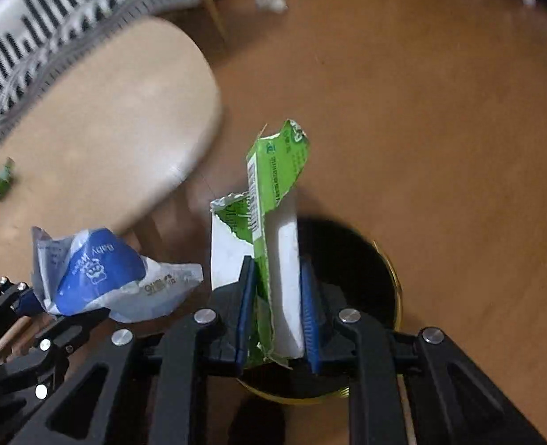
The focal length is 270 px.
distance from camera to the bin at [356, 263]? Give it in cm. About 34.8 cm
The wooden table at [107, 129] is how far from the camera? Give it in cm. About 23.6 cm
in the picture how much farther away the point at [103, 1] is than the point at [172, 346]
Give it in cm. About 56.3 cm
Figure out the depth difference between the point at [173, 3] and the closer point at [290, 347]
Give it in cm. About 64.0 cm
